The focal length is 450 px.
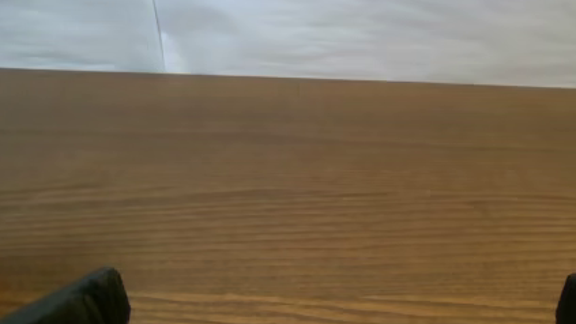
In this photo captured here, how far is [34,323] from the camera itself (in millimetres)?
80

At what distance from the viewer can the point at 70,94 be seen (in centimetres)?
59.8

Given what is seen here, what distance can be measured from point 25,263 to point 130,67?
14.57 inches

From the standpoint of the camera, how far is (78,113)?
55.4 centimetres

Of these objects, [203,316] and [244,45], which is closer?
[203,316]

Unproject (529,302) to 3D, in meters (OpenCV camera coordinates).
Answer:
(0.171, 0.100, 0.297)

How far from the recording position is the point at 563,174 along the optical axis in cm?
42.5

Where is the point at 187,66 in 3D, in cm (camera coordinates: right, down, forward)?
(-13.9, -13.5, 64.7)

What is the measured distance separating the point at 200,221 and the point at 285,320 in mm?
127

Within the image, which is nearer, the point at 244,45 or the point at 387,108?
the point at 387,108

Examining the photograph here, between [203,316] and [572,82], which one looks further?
[572,82]

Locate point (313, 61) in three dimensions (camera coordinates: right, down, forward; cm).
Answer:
(3.8, -14.1, 62.5)

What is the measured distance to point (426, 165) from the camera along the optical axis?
44.6 cm

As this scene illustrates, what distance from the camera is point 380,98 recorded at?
581 mm

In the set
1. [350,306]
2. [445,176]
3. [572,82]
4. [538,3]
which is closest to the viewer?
[350,306]

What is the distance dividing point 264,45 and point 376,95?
0.554ft

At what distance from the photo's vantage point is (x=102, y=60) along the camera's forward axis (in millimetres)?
656

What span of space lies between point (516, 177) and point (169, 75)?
47.5 cm

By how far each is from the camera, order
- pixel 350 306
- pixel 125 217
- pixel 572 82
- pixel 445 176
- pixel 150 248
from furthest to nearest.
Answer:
pixel 572 82, pixel 445 176, pixel 125 217, pixel 150 248, pixel 350 306

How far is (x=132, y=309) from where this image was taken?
1.024 ft

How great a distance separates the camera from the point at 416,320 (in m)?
0.291

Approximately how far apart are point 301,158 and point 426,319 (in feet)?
0.713

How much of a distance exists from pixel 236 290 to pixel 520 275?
0.212 m
